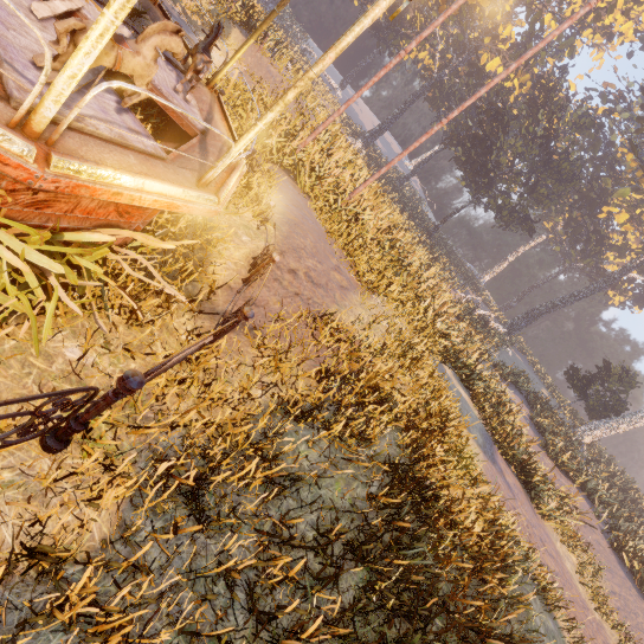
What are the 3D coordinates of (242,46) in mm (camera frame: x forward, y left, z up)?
(6525, 1351, 4626)

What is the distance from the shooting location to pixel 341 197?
11874mm

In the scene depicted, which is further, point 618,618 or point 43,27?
point 618,618

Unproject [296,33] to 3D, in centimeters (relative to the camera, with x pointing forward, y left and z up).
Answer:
(7333, 487, 5426)

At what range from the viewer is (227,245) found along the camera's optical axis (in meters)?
6.57

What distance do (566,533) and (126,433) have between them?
14680mm

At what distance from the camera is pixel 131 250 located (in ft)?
16.0

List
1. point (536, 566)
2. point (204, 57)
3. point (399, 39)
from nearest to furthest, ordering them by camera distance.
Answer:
point (204, 57)
point (536, 566)
point (399, 39)

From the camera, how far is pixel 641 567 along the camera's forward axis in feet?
47.3

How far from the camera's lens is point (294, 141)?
11879 millimetres

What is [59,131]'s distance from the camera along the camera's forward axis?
2.57 m

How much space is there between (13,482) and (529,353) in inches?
2077

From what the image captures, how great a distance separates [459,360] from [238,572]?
37.9ft

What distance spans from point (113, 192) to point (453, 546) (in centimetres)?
605

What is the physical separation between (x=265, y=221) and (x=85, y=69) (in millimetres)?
4890

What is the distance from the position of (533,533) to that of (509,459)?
9.45ft

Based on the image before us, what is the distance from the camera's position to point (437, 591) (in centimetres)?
426

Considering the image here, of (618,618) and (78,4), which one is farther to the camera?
(618,618)

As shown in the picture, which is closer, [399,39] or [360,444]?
[360,444]

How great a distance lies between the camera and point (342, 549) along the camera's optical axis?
4262 mm

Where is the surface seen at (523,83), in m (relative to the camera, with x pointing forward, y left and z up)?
(43.69, -22.52, 26.60)

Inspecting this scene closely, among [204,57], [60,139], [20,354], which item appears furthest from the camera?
[204,57]

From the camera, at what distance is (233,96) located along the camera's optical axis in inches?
482
